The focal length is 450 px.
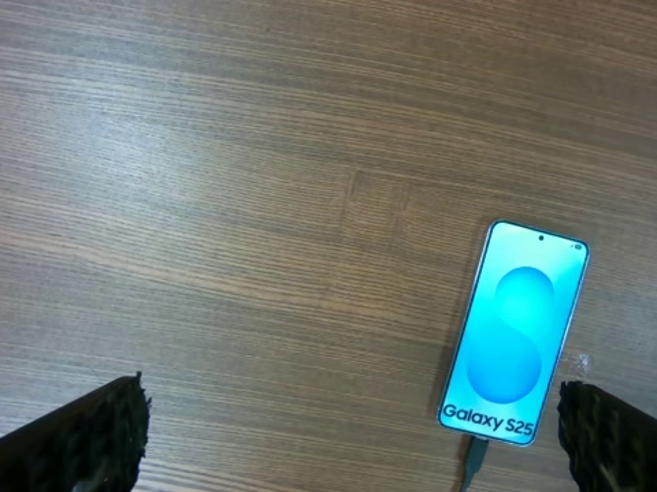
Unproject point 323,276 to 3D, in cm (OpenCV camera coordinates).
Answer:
(-0.3, 2.1, 30.0)

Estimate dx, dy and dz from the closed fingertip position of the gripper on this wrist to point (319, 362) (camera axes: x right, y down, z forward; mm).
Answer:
(-12, 46, 209)

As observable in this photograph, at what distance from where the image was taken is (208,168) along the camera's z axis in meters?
0.298

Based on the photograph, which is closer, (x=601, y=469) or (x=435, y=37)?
(x=601, y=469)

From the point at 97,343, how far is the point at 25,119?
0.153 metres

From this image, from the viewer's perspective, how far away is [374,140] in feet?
0.964

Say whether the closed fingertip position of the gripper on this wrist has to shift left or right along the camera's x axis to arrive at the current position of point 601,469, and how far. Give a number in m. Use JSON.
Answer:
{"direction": "right", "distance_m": 0.046}

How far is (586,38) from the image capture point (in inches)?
11.25

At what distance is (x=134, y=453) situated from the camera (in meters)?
0.095

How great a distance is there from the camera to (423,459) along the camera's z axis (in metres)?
0.306

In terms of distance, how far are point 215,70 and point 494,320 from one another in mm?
248

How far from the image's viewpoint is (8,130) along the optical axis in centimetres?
30.1

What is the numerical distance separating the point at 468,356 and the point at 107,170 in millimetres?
269

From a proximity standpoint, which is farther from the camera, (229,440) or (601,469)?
(229,440)

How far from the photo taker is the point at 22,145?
30.1cm

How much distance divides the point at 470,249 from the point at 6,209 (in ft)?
1.008

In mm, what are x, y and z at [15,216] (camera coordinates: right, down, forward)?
(-204, -19, 304)

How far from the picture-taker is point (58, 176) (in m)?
0.301

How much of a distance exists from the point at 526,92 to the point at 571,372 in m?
0.197

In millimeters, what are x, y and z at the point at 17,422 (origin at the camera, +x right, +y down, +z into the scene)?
(-209, 119, 312)

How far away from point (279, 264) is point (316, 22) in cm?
16.1

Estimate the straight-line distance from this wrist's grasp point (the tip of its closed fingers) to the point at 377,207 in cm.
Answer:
21.2

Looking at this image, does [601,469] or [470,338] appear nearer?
[601,469]

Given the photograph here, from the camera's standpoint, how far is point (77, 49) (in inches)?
11.66

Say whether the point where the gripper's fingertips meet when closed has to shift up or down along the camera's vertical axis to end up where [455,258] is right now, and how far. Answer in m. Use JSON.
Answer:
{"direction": "up", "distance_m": 0.025}
